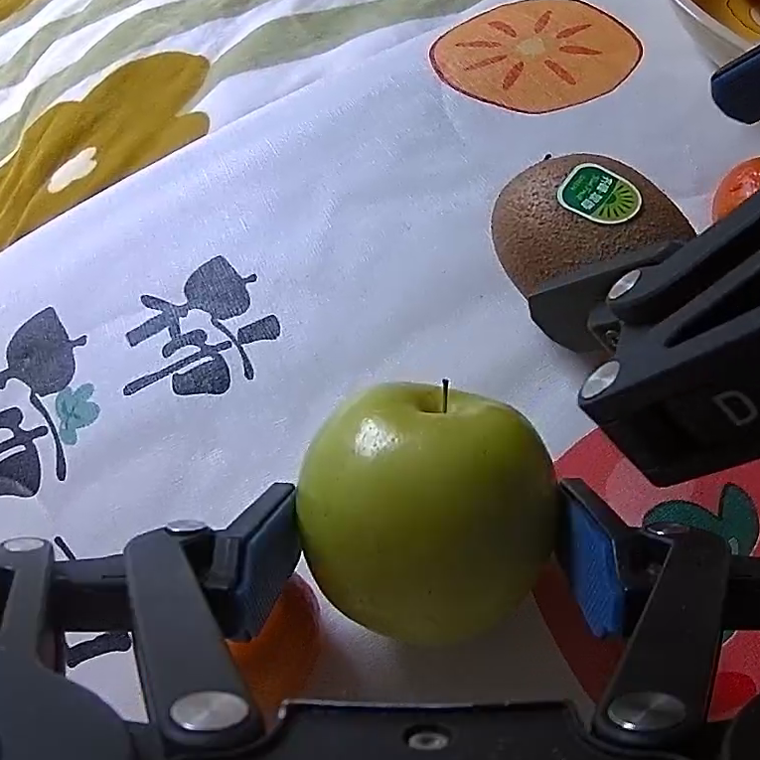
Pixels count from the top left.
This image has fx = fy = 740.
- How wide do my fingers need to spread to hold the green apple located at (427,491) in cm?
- 4.8 centimetres, roughly.
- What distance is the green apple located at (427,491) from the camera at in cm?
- The camera is 12.2 centimetres from the green apple located at (427,491).
